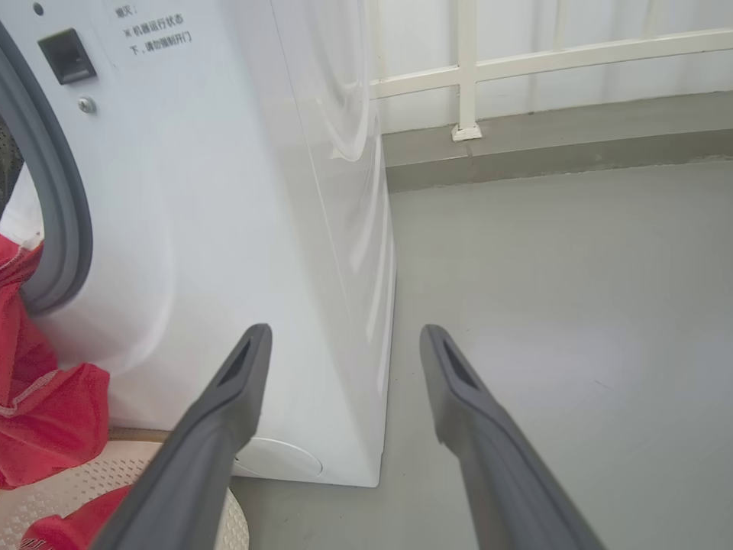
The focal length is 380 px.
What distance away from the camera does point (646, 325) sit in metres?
0.601

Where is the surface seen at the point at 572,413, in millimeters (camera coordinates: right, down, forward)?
(270, 183, 501)

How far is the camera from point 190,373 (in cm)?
31.0

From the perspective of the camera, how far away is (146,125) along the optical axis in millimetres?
184

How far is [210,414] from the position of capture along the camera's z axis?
0.237 feet

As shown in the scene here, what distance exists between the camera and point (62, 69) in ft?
0.598

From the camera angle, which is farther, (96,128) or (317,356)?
(317,356)

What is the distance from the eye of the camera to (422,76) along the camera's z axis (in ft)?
3.405

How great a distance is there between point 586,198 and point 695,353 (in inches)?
18.08

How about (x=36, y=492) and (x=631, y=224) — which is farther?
(x=631, y=224)

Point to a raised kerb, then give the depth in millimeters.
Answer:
(608, 130), 1002 millimeters

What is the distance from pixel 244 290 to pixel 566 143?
0.988 metres

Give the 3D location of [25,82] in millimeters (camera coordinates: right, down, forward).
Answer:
(-186, -106, 190)

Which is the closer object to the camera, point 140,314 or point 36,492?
point 140,314

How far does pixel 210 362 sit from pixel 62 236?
0.141 metres

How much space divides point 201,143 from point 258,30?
5.7cm

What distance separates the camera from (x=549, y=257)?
0.765 meters

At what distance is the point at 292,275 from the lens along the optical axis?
23.1cm
